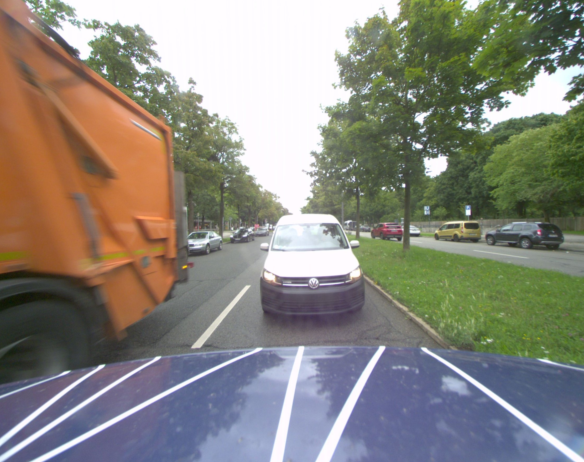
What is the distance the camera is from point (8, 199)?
173cm

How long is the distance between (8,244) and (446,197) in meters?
64.5

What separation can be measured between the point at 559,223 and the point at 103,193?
152 feet

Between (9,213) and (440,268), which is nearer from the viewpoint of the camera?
(9,213)

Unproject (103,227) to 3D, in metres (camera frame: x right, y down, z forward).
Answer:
(-1.97, -0.04, 2.60)

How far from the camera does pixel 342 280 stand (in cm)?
368

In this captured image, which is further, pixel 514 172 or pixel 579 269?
pixel 514 172

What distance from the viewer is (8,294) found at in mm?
1742

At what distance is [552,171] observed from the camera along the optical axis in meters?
15.7

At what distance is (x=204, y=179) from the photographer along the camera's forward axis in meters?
18.9

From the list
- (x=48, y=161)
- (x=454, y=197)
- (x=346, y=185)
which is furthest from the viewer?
(x=454, y=197)

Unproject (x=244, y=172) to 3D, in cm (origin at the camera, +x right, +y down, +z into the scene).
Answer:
(-493, -616, 2512)

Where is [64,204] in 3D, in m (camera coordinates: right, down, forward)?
(-1.93, -0.22, 2.12)

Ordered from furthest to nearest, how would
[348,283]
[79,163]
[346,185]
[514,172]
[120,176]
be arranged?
[514,172] > [346,185] > [348,283] > [120,176] > [79,163]

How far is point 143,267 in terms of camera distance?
322 centimetres

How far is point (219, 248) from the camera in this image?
54.7ft

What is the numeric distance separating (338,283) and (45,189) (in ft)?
10.8

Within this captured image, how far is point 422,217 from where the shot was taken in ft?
195

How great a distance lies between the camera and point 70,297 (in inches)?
82.1

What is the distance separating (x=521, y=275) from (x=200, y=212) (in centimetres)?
5589

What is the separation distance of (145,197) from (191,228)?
16654 mm

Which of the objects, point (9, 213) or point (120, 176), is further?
point (120, 176)

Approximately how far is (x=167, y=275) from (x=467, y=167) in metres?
62.7
